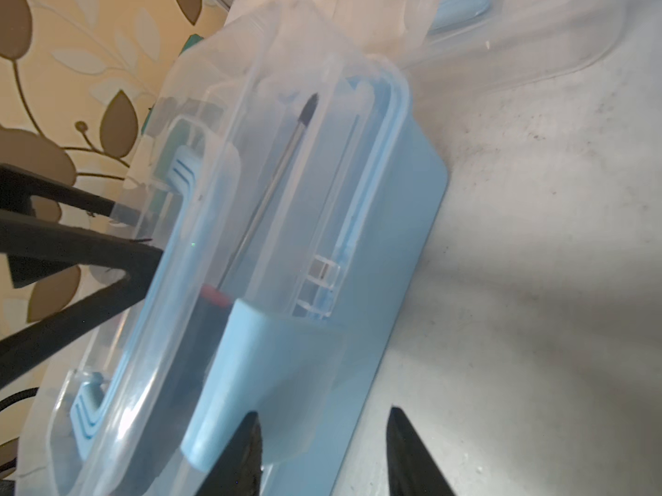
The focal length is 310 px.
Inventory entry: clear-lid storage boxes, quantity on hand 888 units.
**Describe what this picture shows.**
A light blue plastic box with a clear lid and a long thin tool inside sits on a pale surface, with dark gripper parts in view and a leaf-patterned backdrop behind it.

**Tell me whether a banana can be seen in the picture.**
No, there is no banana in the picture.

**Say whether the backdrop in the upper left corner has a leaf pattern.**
Yes, it has a pattern of leaves and stems.

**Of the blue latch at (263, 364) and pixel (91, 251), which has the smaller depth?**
the blue latch at (263, 364)

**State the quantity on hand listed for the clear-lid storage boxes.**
The quantity on hand is 888 units.

